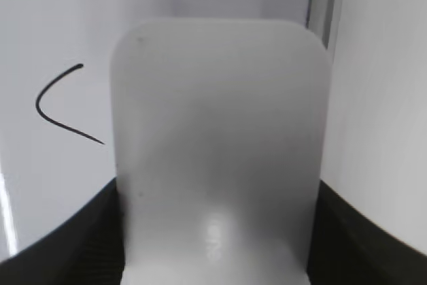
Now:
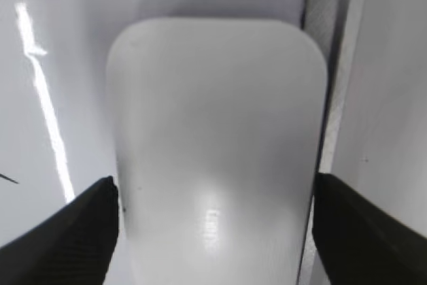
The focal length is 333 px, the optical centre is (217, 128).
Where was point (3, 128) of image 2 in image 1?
[91, 107]
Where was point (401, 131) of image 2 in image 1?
[361, 102]
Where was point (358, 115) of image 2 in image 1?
[335, 92]
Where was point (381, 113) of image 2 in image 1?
[348, 90]
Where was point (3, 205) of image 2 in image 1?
[74, 174]
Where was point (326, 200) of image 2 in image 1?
on the gripper
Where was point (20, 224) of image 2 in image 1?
[85, 190]
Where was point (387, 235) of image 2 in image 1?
on the gripper
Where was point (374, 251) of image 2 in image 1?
on the gripper
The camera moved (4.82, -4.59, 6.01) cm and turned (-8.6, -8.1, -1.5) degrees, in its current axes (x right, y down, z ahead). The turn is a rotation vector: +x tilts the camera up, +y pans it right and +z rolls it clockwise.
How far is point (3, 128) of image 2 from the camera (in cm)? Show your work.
Same point in image 1: (91, 107)
Lens distortion: small
Without the rotation = (91, 107) rotated by (8.6, 8.1, 1.5) degrees = (142, 55)
Parallax in x = 142 - 3 = 139 px
Pixels from centre = 142 - 217 = -75 px
Depth = (focal length · move right - pixels from centre · move ahead) / parallax = (333 · 4.82 - (-75) · 6.01) / 139 = (1605.06 - (-450.75)) / 139 = 2055.81 / 139 = 14.8 cm
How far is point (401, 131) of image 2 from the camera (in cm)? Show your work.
Same point in image 1: (361, 102)
Lens distortion: small
Without the rotation = (361, 102) rotated by (8.6, 8.1, 1.5) degrees = (427, 51)
Parallax in y = 51 - 131 = -80 px
Pixels from centre = 51 - 128 = -77 px
Depth = (focal length · move down - pixels from centre · move ahead) / parallax = (333 · (-4.59) - (-77) · 6.01) / (-80) = (-1528.47 - (-462.77)) / (-80) = -1065.7 / (-80) = 13.3 cm
